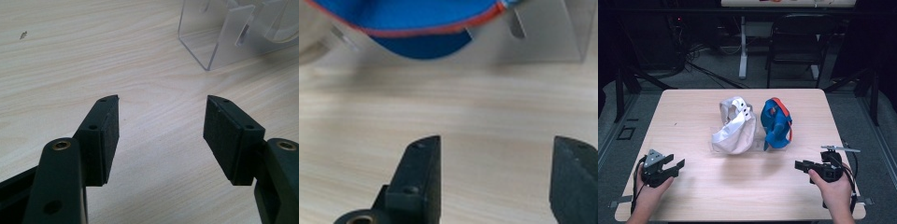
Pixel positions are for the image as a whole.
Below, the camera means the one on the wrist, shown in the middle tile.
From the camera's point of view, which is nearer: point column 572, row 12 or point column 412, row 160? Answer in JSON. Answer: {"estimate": "point column 412, row 160"}
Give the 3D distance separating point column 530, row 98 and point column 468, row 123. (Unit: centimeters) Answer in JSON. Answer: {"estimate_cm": 4.8}
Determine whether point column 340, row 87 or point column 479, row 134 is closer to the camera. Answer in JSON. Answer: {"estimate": "point column 479, row 134"}
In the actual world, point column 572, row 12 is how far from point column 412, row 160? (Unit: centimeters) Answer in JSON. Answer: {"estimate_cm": 20.4}
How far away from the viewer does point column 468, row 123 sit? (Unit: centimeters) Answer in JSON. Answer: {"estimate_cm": 25.9}
